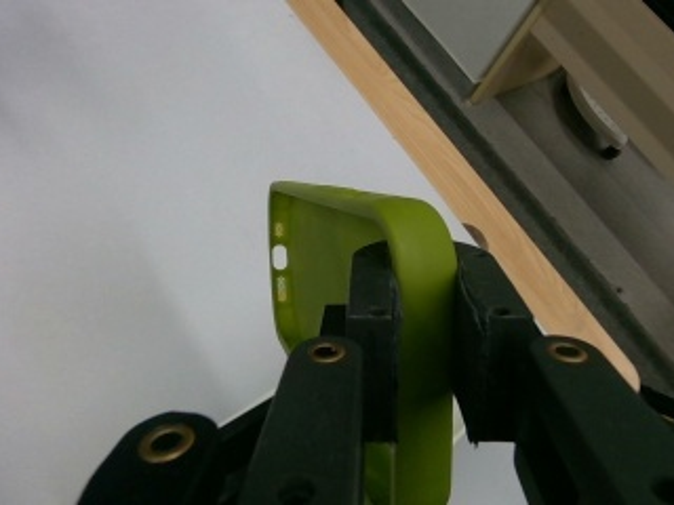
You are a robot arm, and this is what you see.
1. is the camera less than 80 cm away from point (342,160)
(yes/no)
yes
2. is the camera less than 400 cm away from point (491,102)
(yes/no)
yes
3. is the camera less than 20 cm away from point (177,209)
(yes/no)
no
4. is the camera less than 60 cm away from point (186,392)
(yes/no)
yes
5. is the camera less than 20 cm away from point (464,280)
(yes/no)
yes
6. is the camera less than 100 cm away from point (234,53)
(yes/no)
yes
